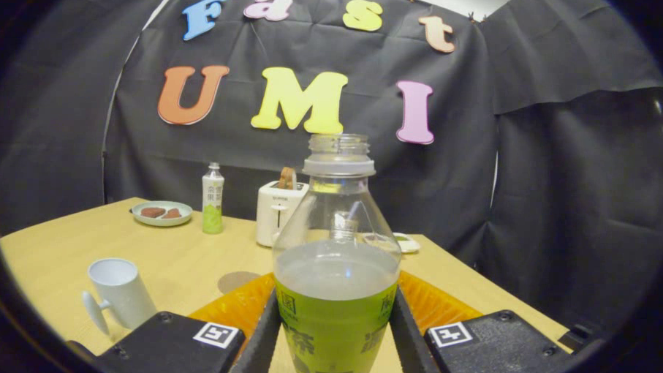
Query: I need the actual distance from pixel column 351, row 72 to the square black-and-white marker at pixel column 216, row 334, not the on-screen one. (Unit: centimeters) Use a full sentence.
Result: Measured point to point, pixel column 351, row 72 and the square black-and-white marker at pixel column 216, row 334 are 101.6 cm apart.
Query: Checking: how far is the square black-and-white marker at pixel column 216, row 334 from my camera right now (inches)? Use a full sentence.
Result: Relative to the camera, the square black-and-white marker at pixel column 216, row 334 sits at a depth of 2.4 in.
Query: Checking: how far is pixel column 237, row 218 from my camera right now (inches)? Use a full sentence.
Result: Seen from the camera, pixel column 237, row 218 lies at a depth of 33.6 in.
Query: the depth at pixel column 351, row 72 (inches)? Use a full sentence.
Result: Pixel column 351, row 72 has a depth from the camera of 34.3 in.
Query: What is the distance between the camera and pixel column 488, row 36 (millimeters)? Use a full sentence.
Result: From where the picture was taken, pixel column 488, row 36 is about 818 mm away.
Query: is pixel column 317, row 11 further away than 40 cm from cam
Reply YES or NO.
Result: YES
